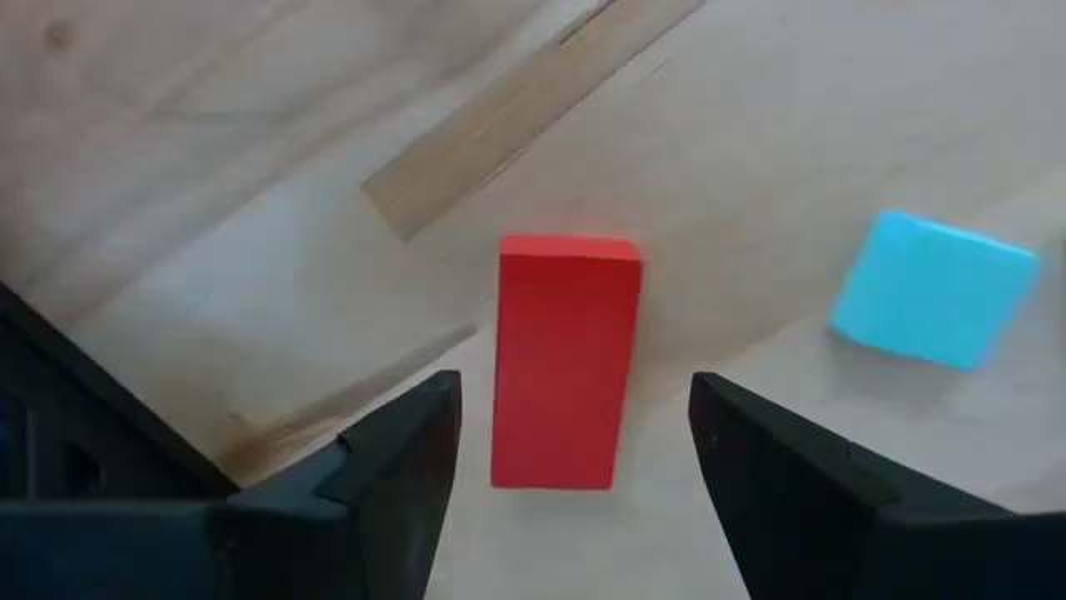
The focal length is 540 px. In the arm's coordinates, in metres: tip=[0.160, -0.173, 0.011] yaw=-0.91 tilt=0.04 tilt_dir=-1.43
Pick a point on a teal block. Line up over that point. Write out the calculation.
Teal block: at (938, 284)
Where the gripper would land: (581, 378)
Offset right in the picture ≈ 0.080 m
Offset up in the picture ≈ 0.019 m
Picture right, in the arm's axes = (cos(yaw), sin(yaw)) = (cos(-0.91), sin(-0.91)) = (0.614, -0.790)
Picture up, in the arm's axes = (-sin(yaw), cos(yaw)) = (0.790, 0.614)
Move = offset right · picture right + offset up · picture up = 0.080 · (0.614, -0.790) + 0.019 · (0.790, 0.614) = (0.064, -0.052) m
Goal = tip + move = (0.160, -0.173) + (0.064, -0.052) = (0.224, -0.225) m
Length of the move = √(0.064² + (-0.052)²) = 0.082 m
Lined up before the move (within 0.02 m)? 0.082 ≥ 0.02, so no
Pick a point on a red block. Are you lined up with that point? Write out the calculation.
Red block: at (568, 275)
Where the gripper would land: (581, 378)
Offset right in the picture ≈ -0.003 m
Offset up in the picture ≈ 0.024 m
Picture right, in the arm's axes = (cos(yaw), sin(yaw)) = (cos(-0.91), sin(-0.91)) = (0.614, -0.790)
Picture up, in the arm's axes = (-sin(yaw), cos(yaw)) = (0.790, 0.614)
Move = offset right · picture right + offset up · picture up = -0.003 · (0.614, -0.790) + 0.024 · (0.790, 0.614) = (0.017, 0.017) m
Goal = tip + move = (0.160, -0.173) + (0.017, 0.017) = (0.177, -0.156) m
Length of the move = √(0.017² + 0.017²) = 0.024 m
Lined up (within 0.02 m)? 0.024 ≥ 0.02, so no
